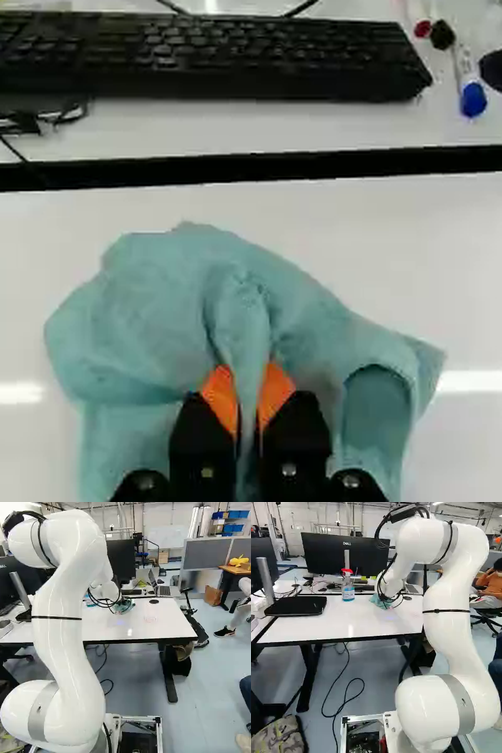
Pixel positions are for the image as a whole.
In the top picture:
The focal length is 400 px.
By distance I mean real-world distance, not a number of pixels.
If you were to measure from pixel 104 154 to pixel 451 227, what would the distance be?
26.7cm

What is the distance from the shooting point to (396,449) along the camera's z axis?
16.5 centimetres

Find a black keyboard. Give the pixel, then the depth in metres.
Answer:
(171, 60), 0.350 metres

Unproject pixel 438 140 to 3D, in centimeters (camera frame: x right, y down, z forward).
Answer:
(15.2, -8.8, 34.3)

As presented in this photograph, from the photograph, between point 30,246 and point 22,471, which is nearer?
point 22,471

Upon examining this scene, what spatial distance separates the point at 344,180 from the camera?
0.318 meters

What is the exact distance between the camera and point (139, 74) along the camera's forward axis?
348 millimetres

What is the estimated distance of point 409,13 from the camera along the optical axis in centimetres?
46.4

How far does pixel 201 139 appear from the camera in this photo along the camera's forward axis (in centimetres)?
34.0

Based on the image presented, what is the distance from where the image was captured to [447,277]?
10.30 inches

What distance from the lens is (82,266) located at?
261 mm

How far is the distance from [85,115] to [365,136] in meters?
0.235

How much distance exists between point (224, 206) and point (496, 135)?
9.22 inches

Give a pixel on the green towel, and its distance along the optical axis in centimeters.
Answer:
(136,308), 18.1 centimeters

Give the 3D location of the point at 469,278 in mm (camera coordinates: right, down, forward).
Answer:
(142, 18, 261)

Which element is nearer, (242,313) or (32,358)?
(242,313)

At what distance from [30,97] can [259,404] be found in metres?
0.337

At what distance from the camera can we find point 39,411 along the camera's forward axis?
0.199m

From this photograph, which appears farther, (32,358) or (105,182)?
(105,182)
